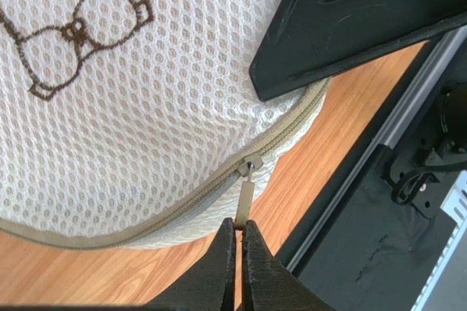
**Question:** How long is a straight line from the fingertips to the laundry bag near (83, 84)?
[A] 1.7 inches
[B] 3.2 inches
**Answer:** B

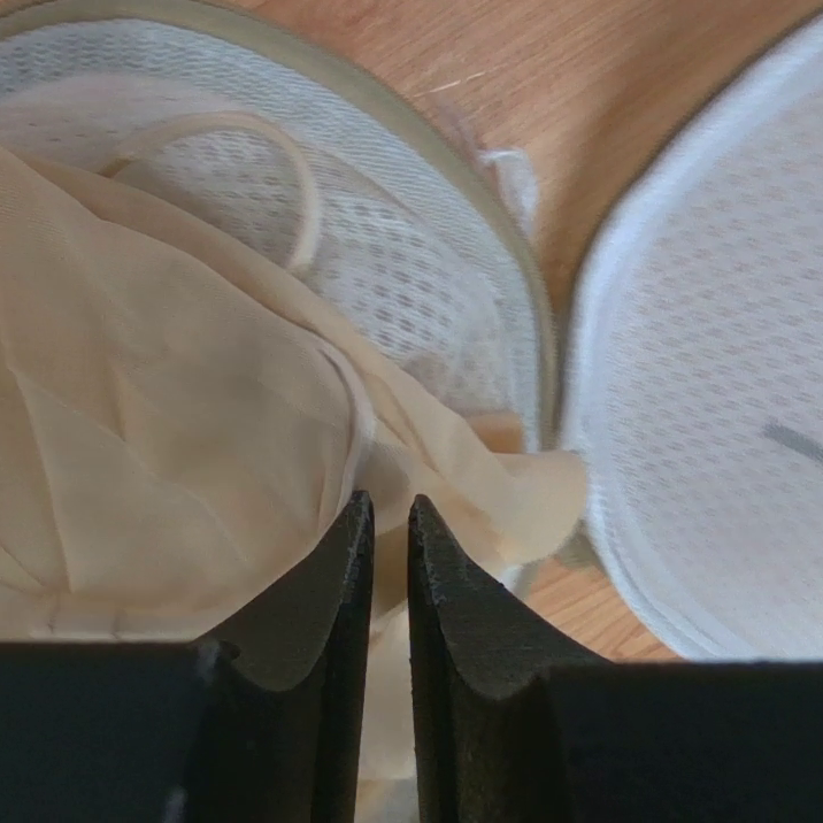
**Question:** How long is a straight line from the fingertips to the bra near (79, 427)?
[A] 4.5 inches
[B] 2.8 inches
**Answer:** B

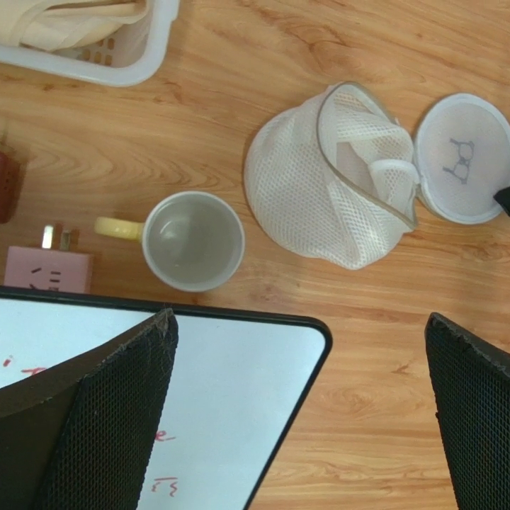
**Question:** How long is a straight line from the fingertips to the mug near (194, 244)?
[A] 23.4 inches
[B] 12.2 inches
**Answer:** B

